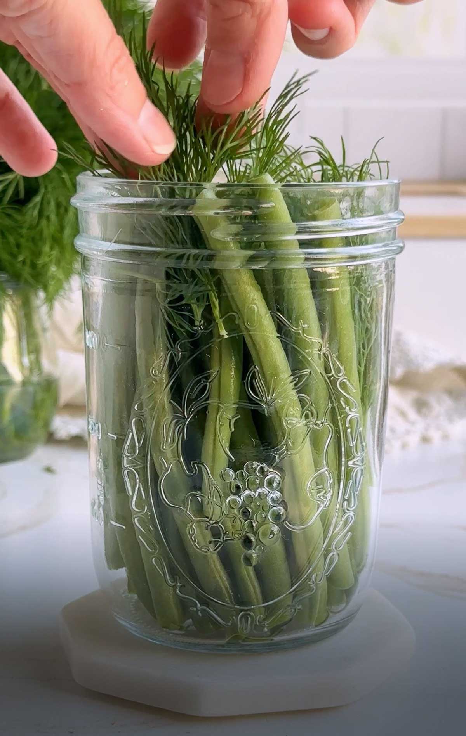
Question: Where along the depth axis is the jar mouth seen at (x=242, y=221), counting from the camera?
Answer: The camera is 30.9 cm from the jar mouth seen at (x=242, y=221).

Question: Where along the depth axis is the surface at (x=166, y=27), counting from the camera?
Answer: The camera is 35.0 cm from the surface at (x=166, y=27).

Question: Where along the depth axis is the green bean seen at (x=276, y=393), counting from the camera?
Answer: The camera is 31.7 cm from the green bean seen at (x=276, y=393).

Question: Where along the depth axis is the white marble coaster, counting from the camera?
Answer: The camera is 32.3 cm from the white marble coaster.

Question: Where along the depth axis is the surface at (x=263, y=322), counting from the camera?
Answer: The camera is 31.4 cm from the surface at (x=263, y=322).

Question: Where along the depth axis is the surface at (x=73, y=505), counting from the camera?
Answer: The camera is 46.6 cm from the surface at (x=73, y=505).

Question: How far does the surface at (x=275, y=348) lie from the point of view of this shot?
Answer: About 31.6 cm.

